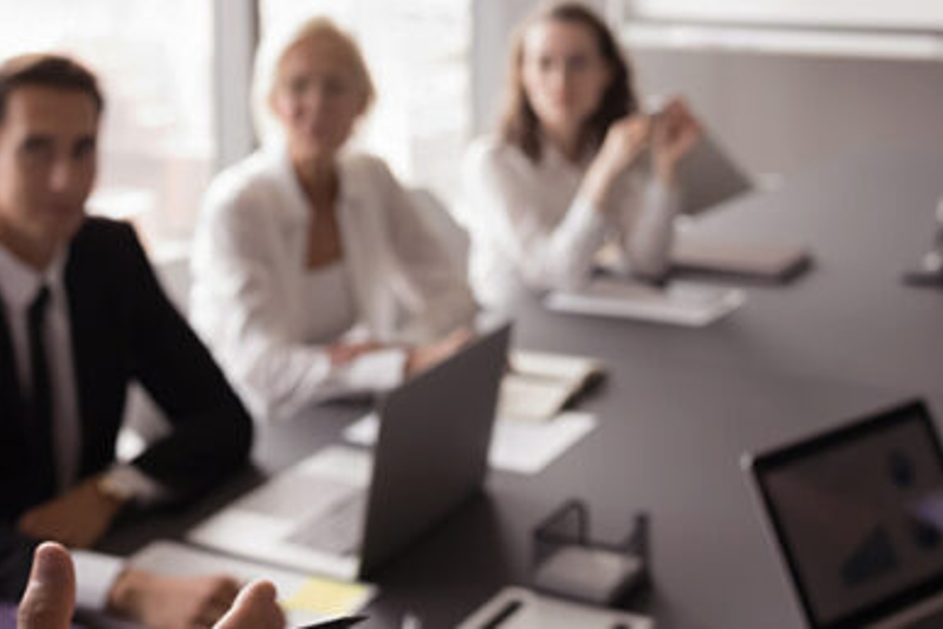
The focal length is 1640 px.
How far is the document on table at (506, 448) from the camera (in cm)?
254.3
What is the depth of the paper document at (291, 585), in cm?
203.5
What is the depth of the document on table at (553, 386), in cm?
277.8
